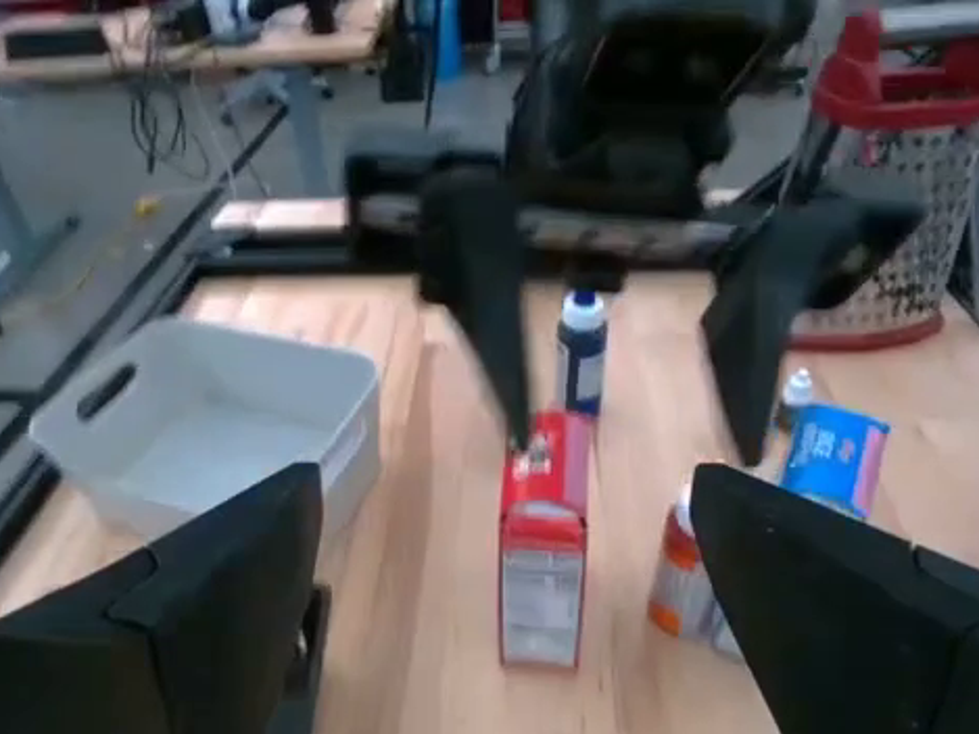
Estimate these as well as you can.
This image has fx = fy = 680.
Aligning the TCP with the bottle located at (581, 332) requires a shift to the right.
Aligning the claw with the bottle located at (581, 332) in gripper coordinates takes 7.7 centimeters to the right and 6.9 centimeters down.
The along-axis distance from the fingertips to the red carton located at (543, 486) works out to 16.2 centimeters.
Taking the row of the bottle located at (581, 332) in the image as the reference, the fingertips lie below it.
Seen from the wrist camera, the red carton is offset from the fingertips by 3.0 centimeters to the right.
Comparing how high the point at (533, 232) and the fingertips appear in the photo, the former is higher.
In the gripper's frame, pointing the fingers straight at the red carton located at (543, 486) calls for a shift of 3.0 centimeters to the right and 8.7 centimeters down.
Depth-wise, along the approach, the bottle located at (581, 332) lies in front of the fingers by 34.4 centimeters.
